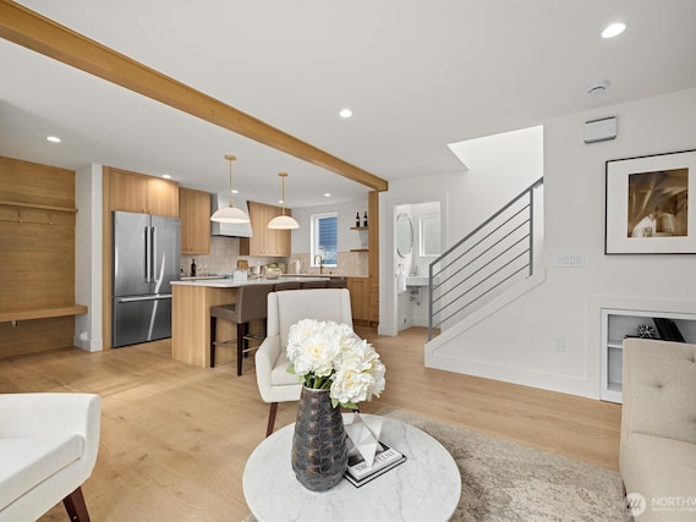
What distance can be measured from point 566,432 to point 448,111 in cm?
255

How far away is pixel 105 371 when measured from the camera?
3462 millimetres

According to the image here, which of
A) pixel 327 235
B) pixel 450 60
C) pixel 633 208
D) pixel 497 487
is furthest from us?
pixel 327 235

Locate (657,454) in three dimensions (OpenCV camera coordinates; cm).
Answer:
(114, 71, 125)

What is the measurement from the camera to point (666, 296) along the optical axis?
260 centimetres

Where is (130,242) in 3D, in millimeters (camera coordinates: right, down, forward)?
(-2907, -245, 4437)

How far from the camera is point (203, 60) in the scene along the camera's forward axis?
210 centimetres

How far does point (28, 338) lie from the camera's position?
412cm

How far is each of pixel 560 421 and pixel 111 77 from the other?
376cm

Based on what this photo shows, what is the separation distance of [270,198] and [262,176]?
5.58 feet

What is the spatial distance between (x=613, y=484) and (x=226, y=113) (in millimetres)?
3426

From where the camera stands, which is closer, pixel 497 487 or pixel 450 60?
pixel 497 487

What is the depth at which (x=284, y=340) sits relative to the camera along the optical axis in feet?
8.30

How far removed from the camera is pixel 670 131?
8.43 feet

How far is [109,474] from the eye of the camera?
1.78m

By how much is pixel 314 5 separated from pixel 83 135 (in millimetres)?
2864

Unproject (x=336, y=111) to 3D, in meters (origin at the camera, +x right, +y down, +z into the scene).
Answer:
(-0.10, -1.26, 2.83)

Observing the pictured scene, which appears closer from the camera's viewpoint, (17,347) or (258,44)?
(258,44)

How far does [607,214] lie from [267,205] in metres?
5.89

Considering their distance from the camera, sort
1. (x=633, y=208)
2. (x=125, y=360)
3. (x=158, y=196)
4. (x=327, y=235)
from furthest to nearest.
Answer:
(x=327, y=235) → (x=158, y=196) → (x=125, y=360) → (x=633, y=208)

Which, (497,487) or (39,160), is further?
(39,160)

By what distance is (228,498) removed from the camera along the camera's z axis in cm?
161

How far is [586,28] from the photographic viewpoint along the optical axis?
1863 mm
